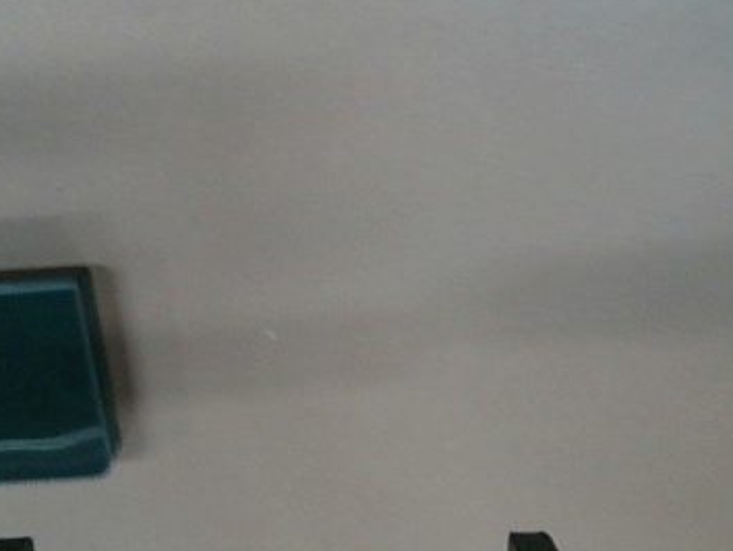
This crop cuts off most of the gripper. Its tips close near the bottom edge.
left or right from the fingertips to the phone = left
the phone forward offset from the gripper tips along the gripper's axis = 0.133 m
